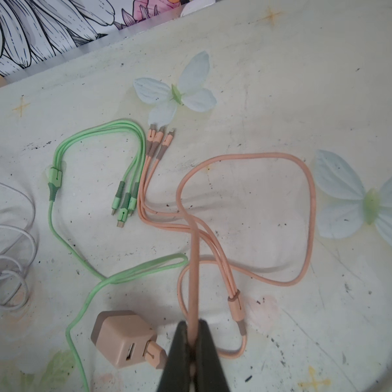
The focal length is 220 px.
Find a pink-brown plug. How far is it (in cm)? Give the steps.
Position in the image: (122, 338)
Endpoints: (91, 338), (156, 340)
Apparent size = sqrt((156 - 91)^2 + (340 - 338)^2) = 65 px
Actual size ≈ 5.8 cm
Distance from the camera = focal length * actual size / apparent size = 220 * 5.8 / 65 = 19.6 cm
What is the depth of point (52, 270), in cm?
26.8
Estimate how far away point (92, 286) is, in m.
0.252
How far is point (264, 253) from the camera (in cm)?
21.7
